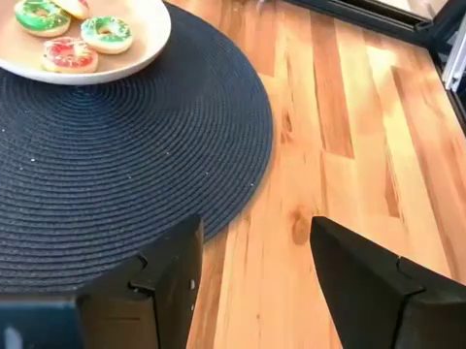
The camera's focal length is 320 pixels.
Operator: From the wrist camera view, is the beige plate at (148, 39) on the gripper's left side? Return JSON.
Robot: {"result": true}
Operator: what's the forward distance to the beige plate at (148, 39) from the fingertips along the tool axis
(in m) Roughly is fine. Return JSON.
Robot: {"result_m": 0.28}
